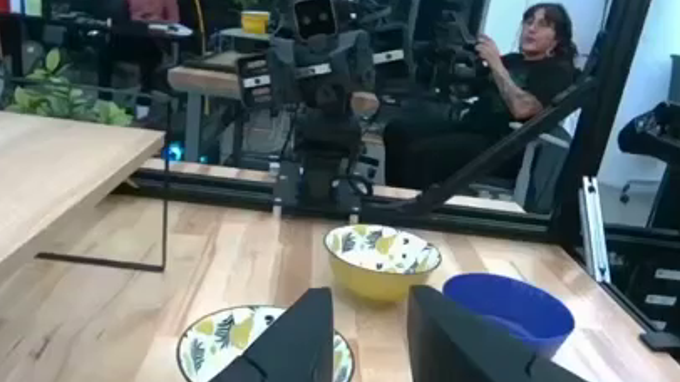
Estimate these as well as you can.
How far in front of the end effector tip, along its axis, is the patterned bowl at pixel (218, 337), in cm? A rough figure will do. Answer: 25 cm
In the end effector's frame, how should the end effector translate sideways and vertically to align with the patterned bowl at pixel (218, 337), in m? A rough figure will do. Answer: left 0.09 m / down 0.16 m
